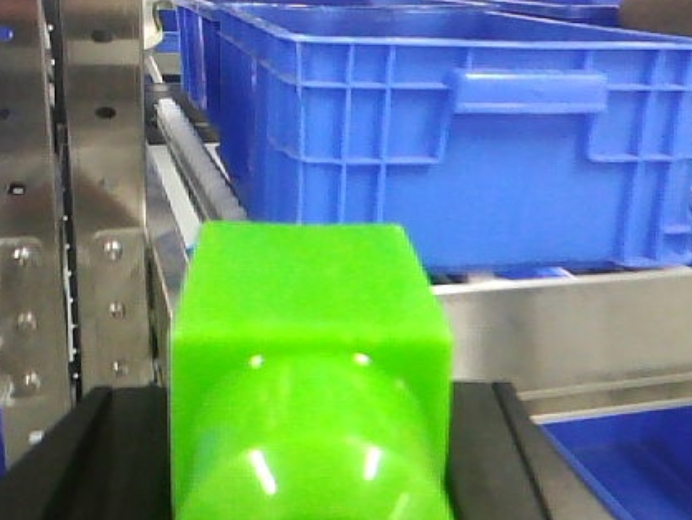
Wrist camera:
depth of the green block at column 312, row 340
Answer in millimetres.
I'd estimate 87 mm.
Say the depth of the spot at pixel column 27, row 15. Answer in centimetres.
46.6 cm.
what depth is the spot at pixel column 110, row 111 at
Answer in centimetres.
Somewhere near 51.4 cm.
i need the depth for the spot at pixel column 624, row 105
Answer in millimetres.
The depth is 550 mm.
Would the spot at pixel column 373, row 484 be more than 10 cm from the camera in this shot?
No
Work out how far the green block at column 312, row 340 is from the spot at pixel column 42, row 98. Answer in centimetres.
Best guess: 45.4 cm.
